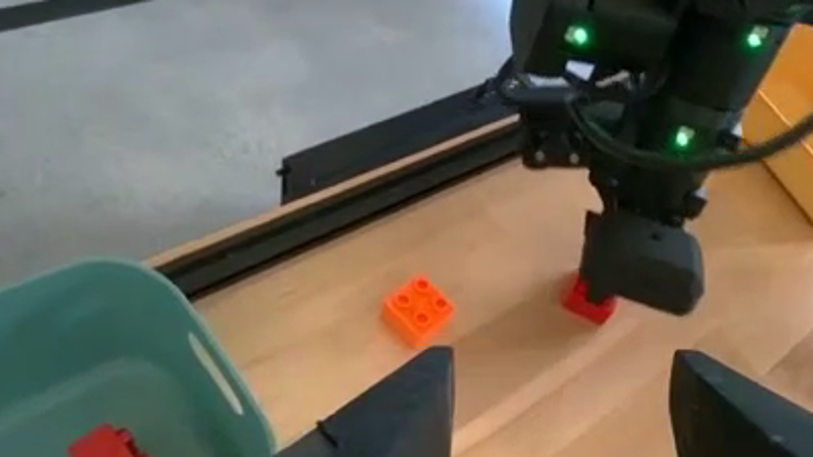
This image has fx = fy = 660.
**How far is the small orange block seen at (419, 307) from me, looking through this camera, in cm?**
40.7

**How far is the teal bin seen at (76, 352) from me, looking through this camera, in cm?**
32.9

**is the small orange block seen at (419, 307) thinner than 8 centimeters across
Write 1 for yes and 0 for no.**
1

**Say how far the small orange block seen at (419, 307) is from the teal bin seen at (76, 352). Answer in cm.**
18.2

